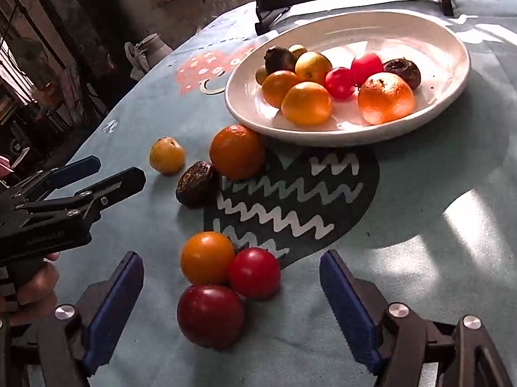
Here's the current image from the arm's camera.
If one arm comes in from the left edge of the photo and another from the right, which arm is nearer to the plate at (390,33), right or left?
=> right
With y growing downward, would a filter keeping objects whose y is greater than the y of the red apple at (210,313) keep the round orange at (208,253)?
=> no
